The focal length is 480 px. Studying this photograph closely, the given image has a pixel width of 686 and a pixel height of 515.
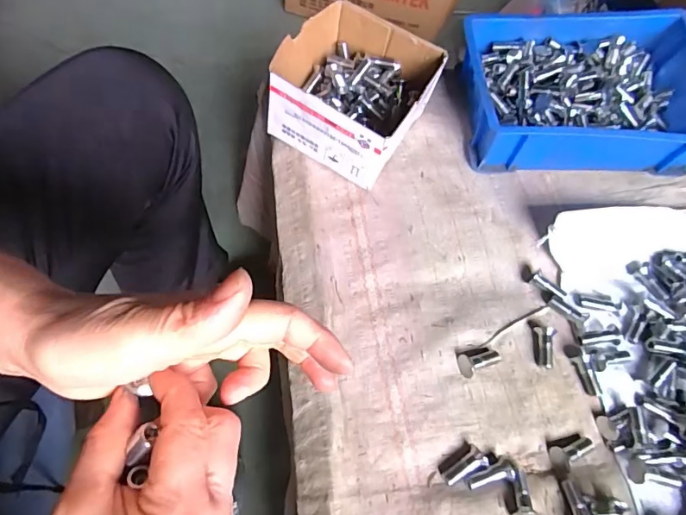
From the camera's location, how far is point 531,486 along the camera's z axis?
0.394 m

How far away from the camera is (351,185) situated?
49.4 centimetres

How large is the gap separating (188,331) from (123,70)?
0.986 ft

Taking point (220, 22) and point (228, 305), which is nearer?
point (228, 305)

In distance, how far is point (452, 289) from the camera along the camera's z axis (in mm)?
465

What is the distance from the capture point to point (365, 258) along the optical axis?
1.515ft

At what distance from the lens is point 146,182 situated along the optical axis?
1.301 ft

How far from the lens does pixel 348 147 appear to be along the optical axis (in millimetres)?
455

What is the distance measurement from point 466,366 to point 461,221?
0.151 meters

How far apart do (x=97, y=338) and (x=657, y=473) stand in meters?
0.437

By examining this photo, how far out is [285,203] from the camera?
18.97 inches

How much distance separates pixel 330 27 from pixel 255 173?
0.232 m

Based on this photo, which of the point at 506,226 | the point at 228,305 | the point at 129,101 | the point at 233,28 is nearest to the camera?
the point at 228,305

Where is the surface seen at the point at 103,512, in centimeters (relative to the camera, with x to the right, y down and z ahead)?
(-9.4, 10.0, 19.4)

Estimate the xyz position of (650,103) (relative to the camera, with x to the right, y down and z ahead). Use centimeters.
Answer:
(34.5, -17.4, 53.8)

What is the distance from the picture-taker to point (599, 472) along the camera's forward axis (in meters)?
0.408

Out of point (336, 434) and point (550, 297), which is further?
point (550, 297)

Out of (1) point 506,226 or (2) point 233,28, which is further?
(2) point 233,28

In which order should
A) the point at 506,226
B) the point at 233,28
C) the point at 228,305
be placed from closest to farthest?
the point at 228,305 < the point at 506,226 < the point at 233,28

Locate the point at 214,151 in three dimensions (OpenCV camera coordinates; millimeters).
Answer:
(-246, -203, 906)

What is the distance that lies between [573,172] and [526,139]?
10.9 cm

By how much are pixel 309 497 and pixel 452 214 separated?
292 mm

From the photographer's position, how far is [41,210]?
347 millimetres
